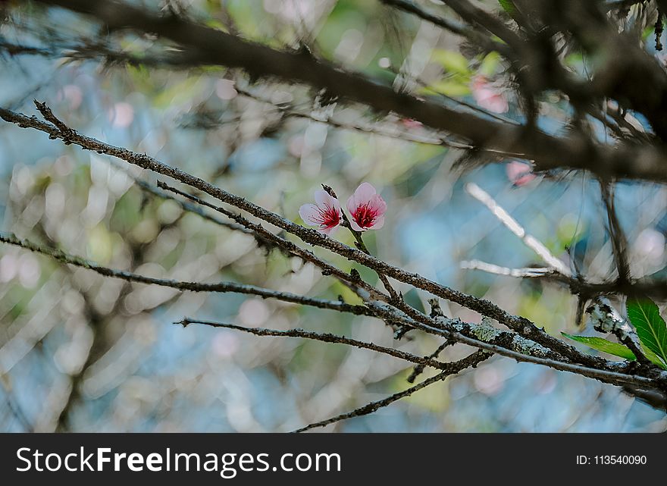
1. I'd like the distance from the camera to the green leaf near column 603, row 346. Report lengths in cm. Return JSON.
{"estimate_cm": 47.7}
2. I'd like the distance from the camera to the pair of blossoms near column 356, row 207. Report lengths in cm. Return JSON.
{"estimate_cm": 53.7}
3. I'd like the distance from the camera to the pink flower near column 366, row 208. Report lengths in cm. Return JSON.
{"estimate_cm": 54.0}
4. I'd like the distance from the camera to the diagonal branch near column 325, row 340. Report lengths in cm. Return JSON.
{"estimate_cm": 45.1}
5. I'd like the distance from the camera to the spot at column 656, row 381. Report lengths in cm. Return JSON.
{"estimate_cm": 42.3}
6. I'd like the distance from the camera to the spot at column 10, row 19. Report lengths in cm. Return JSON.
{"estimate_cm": 71.7}
